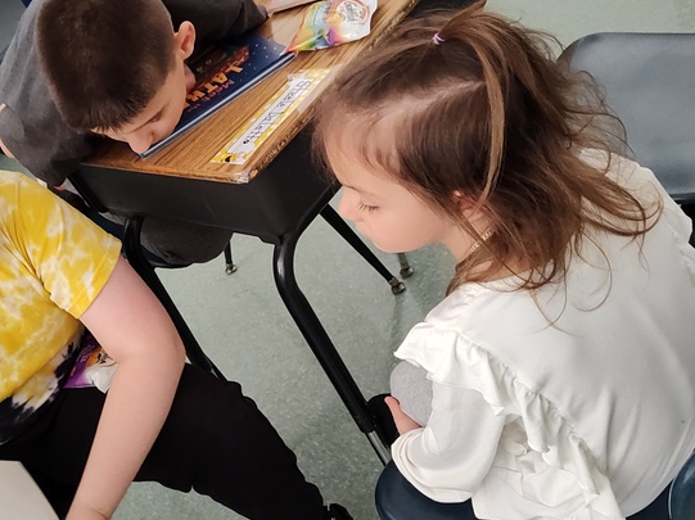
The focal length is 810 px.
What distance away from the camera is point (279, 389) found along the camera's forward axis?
177cm

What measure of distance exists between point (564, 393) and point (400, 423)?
0.87ft

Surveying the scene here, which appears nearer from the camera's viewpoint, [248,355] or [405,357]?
[405,357]

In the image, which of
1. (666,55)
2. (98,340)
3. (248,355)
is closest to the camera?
(98,340)

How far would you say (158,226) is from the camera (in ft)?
4.58

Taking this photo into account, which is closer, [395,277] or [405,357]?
[405,357]

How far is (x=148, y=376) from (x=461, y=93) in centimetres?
56

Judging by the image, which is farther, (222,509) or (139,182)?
(222,509)

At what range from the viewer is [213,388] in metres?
1.15

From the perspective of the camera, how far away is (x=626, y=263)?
755 millimetres

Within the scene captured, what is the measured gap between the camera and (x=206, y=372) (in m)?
1.18

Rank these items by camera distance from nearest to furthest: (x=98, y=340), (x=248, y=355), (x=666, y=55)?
(x=98, y=340)
(x=666, y=55)
(x=248, y=355)

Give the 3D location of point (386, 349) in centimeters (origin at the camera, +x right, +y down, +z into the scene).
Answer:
(8, 20, 176)

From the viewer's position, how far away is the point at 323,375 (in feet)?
5.78

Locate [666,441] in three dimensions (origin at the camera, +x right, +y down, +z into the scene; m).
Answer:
(0.30, 0.18, 0.81)

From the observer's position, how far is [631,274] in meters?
0.75

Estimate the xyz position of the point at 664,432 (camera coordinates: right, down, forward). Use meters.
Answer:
(0.30, 0.17, 0.80)

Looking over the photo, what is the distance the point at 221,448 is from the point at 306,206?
0.36 m

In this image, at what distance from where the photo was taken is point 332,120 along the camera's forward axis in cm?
77

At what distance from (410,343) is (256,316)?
1280 millimetres

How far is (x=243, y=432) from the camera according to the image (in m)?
1.13

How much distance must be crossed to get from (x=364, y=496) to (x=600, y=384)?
858mm

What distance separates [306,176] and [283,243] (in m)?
0.10
